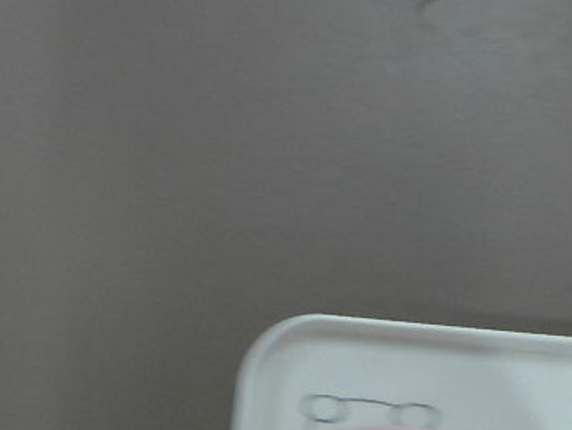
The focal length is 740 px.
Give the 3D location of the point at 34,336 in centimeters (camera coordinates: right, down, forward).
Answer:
(-12.2, 5.9, 36.4)

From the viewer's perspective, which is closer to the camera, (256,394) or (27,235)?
(256,394)

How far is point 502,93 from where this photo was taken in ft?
1.203

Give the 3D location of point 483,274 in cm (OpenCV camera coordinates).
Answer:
(9.4, 2.8, 35.3)

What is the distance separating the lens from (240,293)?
0.360m

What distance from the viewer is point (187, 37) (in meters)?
0.383

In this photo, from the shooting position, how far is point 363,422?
13.53 inches

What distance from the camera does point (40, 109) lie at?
15.06 inches

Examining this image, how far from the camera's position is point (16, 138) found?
0.381m

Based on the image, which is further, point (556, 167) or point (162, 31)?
point (162, 31)

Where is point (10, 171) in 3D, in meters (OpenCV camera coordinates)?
(-0.141, -0.022, 0.378)

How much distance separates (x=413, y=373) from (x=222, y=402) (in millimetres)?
90

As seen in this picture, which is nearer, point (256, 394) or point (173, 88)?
point (256, 394)

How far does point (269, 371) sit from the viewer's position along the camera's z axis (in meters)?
0.349

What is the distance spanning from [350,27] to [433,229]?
0.368 feet

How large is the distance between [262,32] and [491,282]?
170mm

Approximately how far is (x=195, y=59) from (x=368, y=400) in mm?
190

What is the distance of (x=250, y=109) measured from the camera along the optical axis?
375mm

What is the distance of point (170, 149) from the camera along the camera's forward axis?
374 mm

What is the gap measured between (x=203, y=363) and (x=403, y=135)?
148 millimetres

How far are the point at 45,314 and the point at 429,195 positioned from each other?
19.6cm
